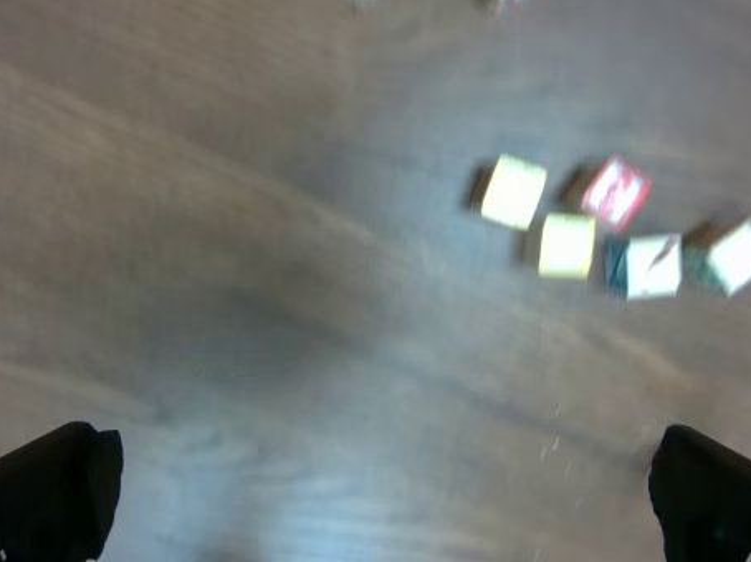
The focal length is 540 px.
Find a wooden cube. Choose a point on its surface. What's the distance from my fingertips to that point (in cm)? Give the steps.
Where the fingertips would meet: pixel (360, 456), depth ≈ 9.5 cm
Wooden cube: pixel (516, 180), depth ≈ 30.4 cm
Ahead = object depth - fingertip depth = 30.4 - 9.5 = 20.9 cm
Right of the fingertips ≈ 8.6 cm
Down from the fingertips ≈ -8.2 cm
Straight-line distance = sqrt(ahead^2 + right^2 + down^2) = sqrt(20.9^2 + 8.6^2 + (-8.2)^2) = 24.0 cm
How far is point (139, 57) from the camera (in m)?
0.319
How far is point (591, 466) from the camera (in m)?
0.355
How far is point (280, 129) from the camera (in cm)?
32.6
